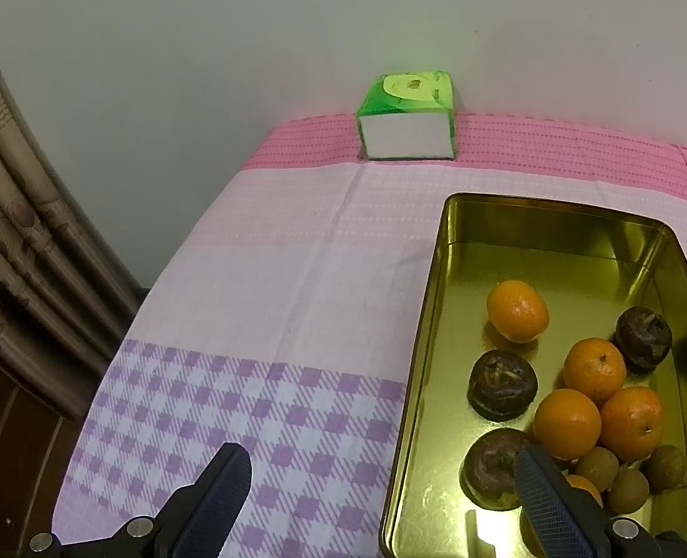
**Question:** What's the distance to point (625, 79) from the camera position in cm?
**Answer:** 34 cm.

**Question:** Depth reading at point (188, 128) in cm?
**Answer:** 59 cm.

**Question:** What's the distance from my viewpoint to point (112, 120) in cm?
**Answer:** 60 cm.

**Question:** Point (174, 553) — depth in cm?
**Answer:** 6 cm.

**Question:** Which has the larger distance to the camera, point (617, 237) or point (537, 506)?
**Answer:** Point (617, 237).

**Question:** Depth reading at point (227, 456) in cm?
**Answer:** 9 cm.

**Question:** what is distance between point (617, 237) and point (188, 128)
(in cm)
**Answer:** 63 cm.

